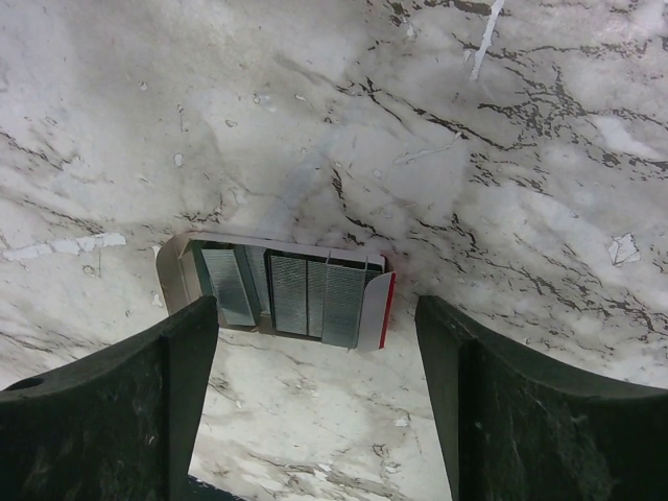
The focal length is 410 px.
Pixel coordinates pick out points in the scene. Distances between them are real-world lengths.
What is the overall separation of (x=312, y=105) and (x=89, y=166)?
83 mm

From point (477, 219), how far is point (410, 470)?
0.518ft

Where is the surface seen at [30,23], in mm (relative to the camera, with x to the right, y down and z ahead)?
(-86, -65, 115)

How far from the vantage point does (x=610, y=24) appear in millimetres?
93

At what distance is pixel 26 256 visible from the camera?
0.567 feet

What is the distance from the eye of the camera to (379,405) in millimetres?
191

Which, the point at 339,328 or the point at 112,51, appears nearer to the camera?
the point at 112,51

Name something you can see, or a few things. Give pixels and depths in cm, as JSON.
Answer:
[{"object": "staples", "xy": [303, 294], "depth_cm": 14.6}]

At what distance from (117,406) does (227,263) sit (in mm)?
71

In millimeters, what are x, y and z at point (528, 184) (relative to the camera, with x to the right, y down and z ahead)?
(56, -20, 118)

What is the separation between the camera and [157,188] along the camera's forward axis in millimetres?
141

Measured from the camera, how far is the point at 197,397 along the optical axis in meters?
0.125

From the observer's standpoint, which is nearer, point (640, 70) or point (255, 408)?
point (640, 70)

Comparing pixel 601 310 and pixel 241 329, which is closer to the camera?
pixel 601 310

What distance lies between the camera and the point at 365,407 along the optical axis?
194 millimetres

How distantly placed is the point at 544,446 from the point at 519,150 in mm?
79

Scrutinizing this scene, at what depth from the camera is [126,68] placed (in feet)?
0.387

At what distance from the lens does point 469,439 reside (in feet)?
0.315
